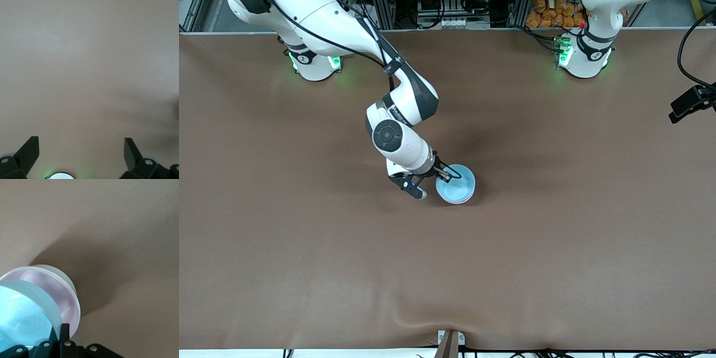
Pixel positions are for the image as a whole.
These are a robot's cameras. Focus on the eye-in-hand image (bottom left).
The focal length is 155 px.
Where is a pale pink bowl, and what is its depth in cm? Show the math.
Position in the image: (62, 295)
Edges: (19, 267), (80, 315)
Size in the image = sqrt((80 - 19)^2 + (315 - 267)^2) = 78 px
True size: about 10.8 cm
Distance from the camera = focal length * true size / size in the image = 155 * 10.8 / 78 = 21.5 cm
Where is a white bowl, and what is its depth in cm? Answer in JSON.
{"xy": [56, 270], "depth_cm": 22.2}
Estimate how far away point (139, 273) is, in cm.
20.8
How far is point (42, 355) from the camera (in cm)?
10.2
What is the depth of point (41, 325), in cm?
17.7
